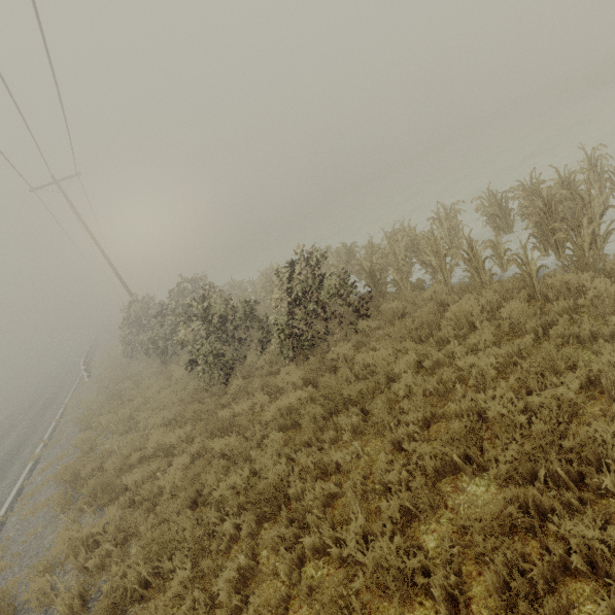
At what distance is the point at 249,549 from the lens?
4.64 metres

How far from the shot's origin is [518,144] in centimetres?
2571

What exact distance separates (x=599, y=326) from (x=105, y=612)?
8.03 m

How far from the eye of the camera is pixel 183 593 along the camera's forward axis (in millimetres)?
4610

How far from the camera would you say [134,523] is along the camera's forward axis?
20.7 feet

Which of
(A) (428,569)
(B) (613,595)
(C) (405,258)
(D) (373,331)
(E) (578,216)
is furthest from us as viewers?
(C) (405,258)

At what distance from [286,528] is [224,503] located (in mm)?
1358

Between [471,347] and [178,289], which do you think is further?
[178,289]

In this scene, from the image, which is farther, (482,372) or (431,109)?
(431,109)

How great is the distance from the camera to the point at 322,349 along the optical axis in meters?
8.70

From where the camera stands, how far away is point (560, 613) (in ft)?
8.82

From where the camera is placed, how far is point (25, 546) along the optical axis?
795 centimetres

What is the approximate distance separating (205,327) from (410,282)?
21.4 feet

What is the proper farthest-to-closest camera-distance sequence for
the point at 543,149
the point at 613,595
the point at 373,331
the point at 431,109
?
the point at 431,109, the point at 543,149, the point at 373,331, the point at 613,595

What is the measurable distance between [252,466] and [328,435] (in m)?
1.52

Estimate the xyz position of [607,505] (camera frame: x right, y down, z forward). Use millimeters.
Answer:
(2717, 1790, 2983)

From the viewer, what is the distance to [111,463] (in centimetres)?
887

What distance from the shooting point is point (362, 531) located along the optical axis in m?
3.99

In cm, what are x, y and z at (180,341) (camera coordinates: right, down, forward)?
(-408, 109, 1074)

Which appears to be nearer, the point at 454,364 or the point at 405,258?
the point at 454,364

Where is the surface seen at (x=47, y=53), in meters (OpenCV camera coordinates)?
(-7.24, -7.10, 9.16)
